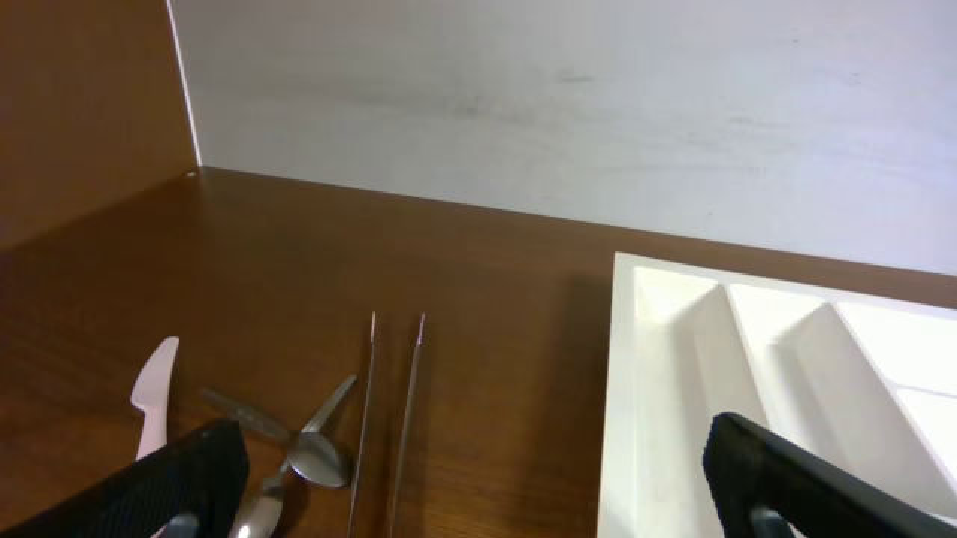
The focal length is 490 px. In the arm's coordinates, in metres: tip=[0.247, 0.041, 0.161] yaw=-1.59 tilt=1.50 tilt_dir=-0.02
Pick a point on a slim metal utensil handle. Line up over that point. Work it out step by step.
Slim metal utensil handle: pixel (413, 374)
Going straight down, the gripper lands: below the picture
Gap right in the picture ~ -0.036 m
Gap up in the picture ~ 0.205 m
Picture right, in the arm's axes = (cos(yaw), sin(yaw)) = (cos(-1.59), sin(-1.59)) = (-0.019, -1.000)
Picture up, in the arm's axes = (-sin(yaw), cos(yaw)) = (1.000, -0.019)
Move = gap right * picture right + gap up * picture up = -0.036 * (-0.019, -1.000) + 0.205 * (1.000, -0.019) = (0.206, 0.032) m
Target = tip + move = (0.247, 0.041) + (0.206, 0.032) = (0.453, 0.073) m
Length of the move = sqrt(0.206**2 + 0.032**2) = 0.208 m
Lined up to begin with (within 0.02 m)? 0.208 >= 0.02, so no
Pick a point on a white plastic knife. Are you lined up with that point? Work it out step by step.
White plastic knife: pixel (151, 389)
Going straight down, the gripper lands: below the picture
Gap right in the picture ~ -0.208 m
Gap up in the picture ~ 0.173 m
Picture right, in the arm's axes = (cos(yaw), sin(yaw)) = (cos(-1.59), sin(-1.59)) = (-0.019, -1.000)
Picture up, in the arm's axes = (-sin(yaw), cos(yaw)) = (1.000, -0.019)
Move = gap right * picture right + gap up * picture up = -0.208 * (-0.019, -1.000) + 0.173 * (1.000, -0.019) = (0.177, 0.205) m
Target = tip + move = (0.247, 0.041) + (0.177, 0.205) = (0.424, 0.246) m
Length of the move = sqrt(0.177**2 + 0.205**2) = 0.271 m
Lined up (within 0.02 m)? 0.271 >= 0.02, so no
